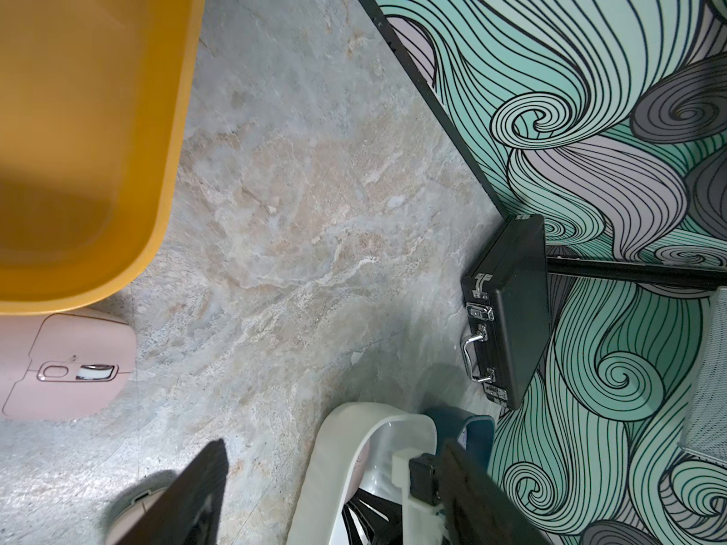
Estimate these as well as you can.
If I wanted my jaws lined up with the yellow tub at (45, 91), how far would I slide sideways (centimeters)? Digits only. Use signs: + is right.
-15.3
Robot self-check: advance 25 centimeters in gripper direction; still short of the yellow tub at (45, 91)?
no
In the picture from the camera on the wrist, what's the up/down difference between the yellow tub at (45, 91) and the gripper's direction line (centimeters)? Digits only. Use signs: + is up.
9.8
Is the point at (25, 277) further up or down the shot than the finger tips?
up
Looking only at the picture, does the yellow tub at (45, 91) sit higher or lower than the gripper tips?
higher
